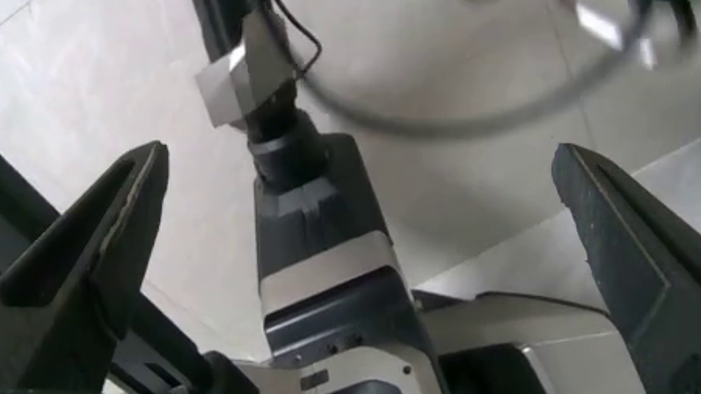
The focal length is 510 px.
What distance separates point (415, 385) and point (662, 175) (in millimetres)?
701

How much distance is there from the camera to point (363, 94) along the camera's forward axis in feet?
2.57

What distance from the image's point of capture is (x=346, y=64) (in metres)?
0.75

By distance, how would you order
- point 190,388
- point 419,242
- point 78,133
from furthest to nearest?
point 419,242
point 78,133
point 190,388

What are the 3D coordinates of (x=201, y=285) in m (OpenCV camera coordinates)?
(-0.268, 0.159, 0.915)

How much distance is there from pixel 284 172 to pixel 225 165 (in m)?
0.18

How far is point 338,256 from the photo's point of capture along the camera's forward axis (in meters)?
0.55

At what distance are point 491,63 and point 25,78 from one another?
654mm

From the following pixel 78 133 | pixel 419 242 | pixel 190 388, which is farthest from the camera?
pixel 419 242

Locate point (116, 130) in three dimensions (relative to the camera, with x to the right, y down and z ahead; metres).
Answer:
(-0.329, -0.094, 0.697)

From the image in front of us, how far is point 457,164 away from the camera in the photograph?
890 mm

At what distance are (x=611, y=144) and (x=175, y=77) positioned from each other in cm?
72.4

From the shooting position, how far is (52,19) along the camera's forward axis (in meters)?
0.60

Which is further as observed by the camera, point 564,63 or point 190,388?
point 564,63

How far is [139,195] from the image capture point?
3.77 inches

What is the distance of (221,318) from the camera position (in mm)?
973

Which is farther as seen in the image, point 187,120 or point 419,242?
point 419,242

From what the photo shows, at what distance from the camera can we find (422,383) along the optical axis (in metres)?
0.42

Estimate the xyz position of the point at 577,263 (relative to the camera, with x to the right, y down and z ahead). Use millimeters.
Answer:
(383, 112, 887)

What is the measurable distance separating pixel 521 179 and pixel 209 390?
73.3 cm

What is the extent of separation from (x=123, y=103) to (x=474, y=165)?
0.57 meters

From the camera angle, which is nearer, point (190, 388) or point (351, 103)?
point (190, 388)

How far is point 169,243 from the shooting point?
33.37 inches
